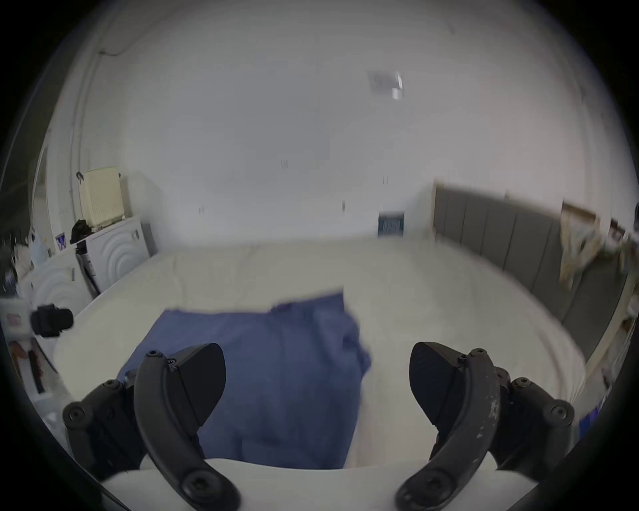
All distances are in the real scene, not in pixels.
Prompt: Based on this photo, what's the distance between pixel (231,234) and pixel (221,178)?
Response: approx. 39.2 centimetres

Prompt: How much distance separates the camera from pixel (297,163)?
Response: approx. 103.4 centimetres

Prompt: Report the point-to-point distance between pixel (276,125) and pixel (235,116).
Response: approx. 28.9 centimetres

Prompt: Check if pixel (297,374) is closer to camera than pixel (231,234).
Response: yes

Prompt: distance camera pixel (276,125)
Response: approx. 93.8 centimetres

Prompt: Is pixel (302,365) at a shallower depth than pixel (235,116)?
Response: yes

